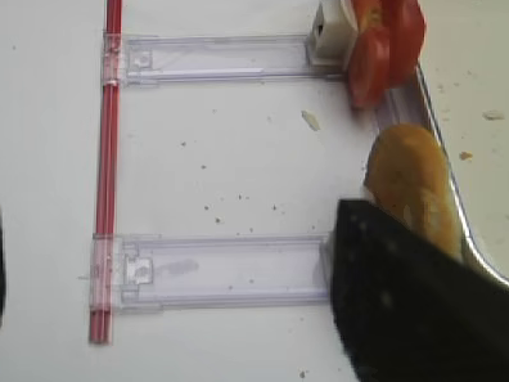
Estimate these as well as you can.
Looking down the gripper's axis, the fingertips are behind the red rod by 20.2 cm.
Centering the tool tip on the red rod calls for a sideways translation of 3.3 cm to the left.
